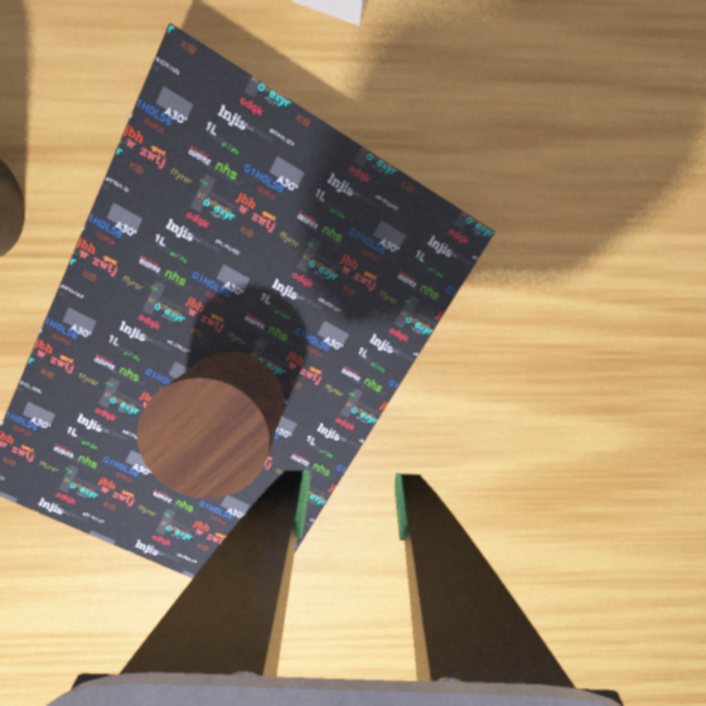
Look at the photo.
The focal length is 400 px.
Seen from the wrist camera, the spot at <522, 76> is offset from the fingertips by eight centimetres to the right.
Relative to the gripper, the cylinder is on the left.
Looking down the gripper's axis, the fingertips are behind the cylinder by two centimetres.
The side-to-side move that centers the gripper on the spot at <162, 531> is ten centimetres to the left.
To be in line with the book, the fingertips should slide six centimetres to the left.
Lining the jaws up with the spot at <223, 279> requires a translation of six centimetres to the left and four centimetres up.
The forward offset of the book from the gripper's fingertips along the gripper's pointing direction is eight centimetres.
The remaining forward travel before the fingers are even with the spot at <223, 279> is eight centimetres.
